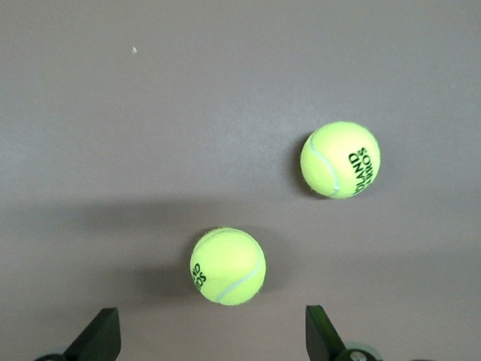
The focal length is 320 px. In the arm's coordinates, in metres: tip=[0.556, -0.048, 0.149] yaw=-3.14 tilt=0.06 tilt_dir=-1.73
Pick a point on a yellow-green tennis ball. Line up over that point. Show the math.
Yellow-green tennis ball: at (227, 262)
Going straight down, the gripper lands at: (218, 262)
Gap right in the image ≈ 0.007 m
Gap up in the image ≈ 0.000 m
Image right, in the arm's axes = (cos(yaw), sin(yaw)) = (cos(-3.14), sin(-3.14)) = (-1.000, -0.002)
Image up, in the arm's axes = (-sin(yaw), cos(yaw)) = (0.002, -1.000)
Move = gap right × image right + gap up × image up = 0.007 × (-1.000, -0.002) + 0.000 × (0.002, -1.000) = (-0.007, 0.000) m
Target = tip + move = (0.556, -0.048) + (-0.007, 0.000) = (0.549, -0.048) m
Length of the move = √((-0.007)² + 0.000²) = 0.007 m
Lined up before moving (within 0.02 m)? 0.007 < 0.02, so yes
